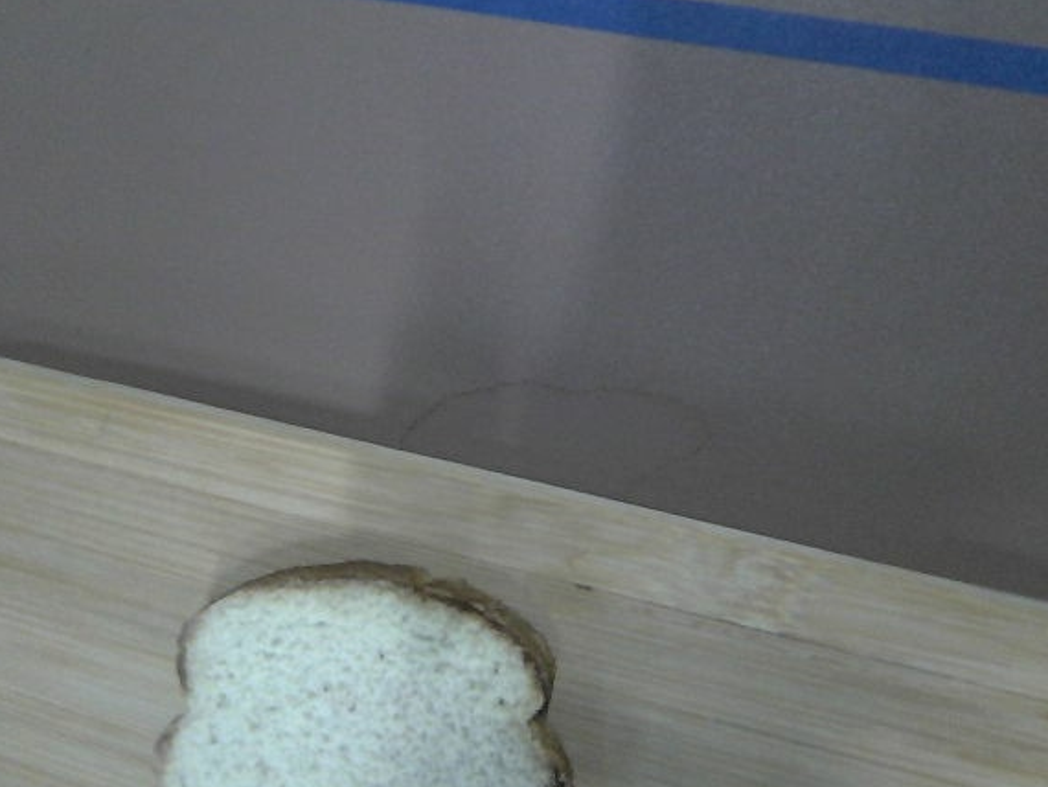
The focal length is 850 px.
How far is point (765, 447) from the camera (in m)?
0.21
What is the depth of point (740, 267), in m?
0.20
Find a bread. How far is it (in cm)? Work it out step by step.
Pixel: (366, 699)
Opposite edges: (186, 704), (546, 704)
Apparent size = 546 - 186 = 360 px
Physical size: about 8.7 cm
Distance = focal length * physical size / apparent size = 850 * 8.7 / 360 = 20.5 cm
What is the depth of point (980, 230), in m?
0.19
